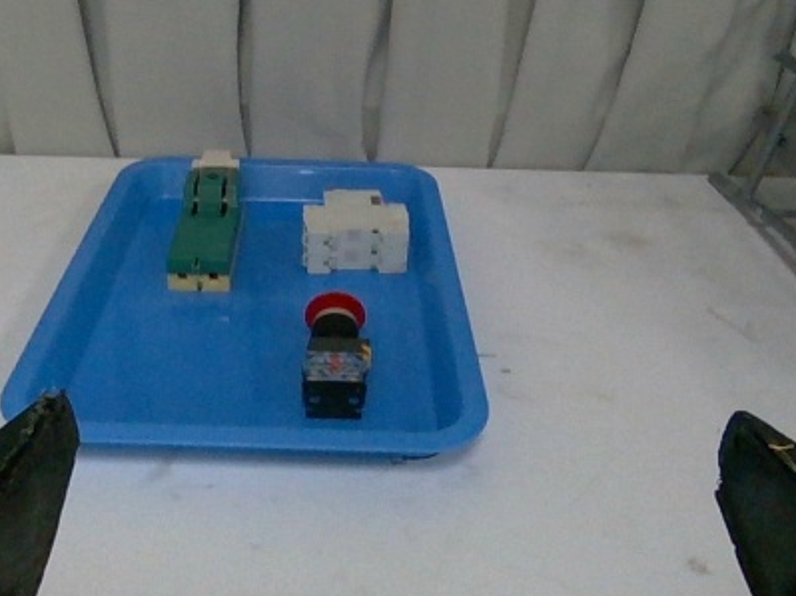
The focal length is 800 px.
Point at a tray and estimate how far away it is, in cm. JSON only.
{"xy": [134, 387], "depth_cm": 47.4}
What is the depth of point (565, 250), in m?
0.62
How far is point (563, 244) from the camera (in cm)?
62.5
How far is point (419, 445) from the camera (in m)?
0.40
